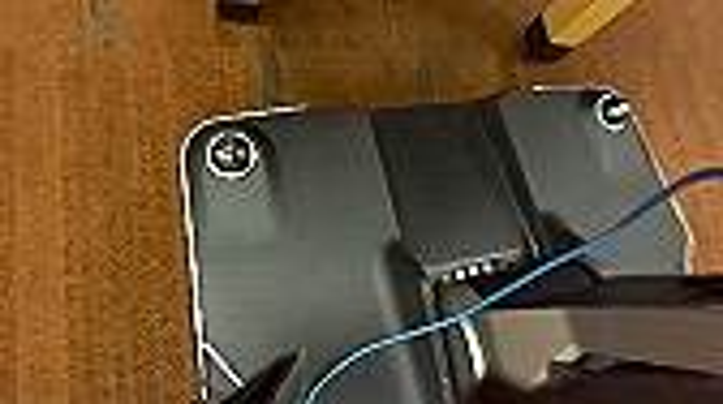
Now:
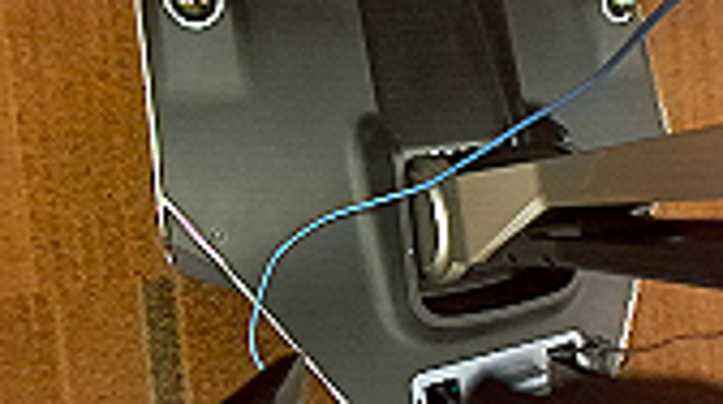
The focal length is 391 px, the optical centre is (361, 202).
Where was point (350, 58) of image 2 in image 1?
[372, 189]
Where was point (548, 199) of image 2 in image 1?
[582, 346]
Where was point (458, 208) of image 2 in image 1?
[492, 343]
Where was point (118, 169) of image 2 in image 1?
[153, 292]
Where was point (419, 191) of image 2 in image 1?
[450, 324]
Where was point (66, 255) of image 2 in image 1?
[100, 384]
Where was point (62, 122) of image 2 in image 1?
[103, 251]
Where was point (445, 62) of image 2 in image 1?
[458, 180]
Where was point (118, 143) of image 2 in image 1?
[153, 267]
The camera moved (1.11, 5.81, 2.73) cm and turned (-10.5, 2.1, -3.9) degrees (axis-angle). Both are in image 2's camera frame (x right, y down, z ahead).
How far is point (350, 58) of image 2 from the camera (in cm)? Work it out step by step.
Match in image 1: (372, 189)
Lens distortion: small
Without the rotation = (372, 189) rotated by (10.5, -2.1, 3.9) degrees = (361, 116)
Parallax in y = 116 − 58 = 58 px
Pixels from centre = 116 − 202 = -86 px
Depth = (focal length × move down − pixels from centre × move ahead) / parallax = (391 × 5.81 − (-86) × 2.73) / 58 = (2271.71 − (-234.78)) / 58 = 2506.49 / 58 = 43.2 cm
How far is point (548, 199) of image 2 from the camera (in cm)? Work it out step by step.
Match in image 1: (582, 346)
Lens distortion: small
Without the rotation = (582, 346) rotated by (10.5, -2.1, 3.9) degrees = (546, 280)
Parallax in y = 280 − 199 = 81 px
Pixels from centre = 280 − 202 = 78 px
Depth = (focal length × move down − pixels from centre × move ahead) / parallax = (391 × 5.81 − 78 × 2.73) / 81 = (2271.71 − 212.94) / 81 = 2058.77 / 81 = 25.4 cm
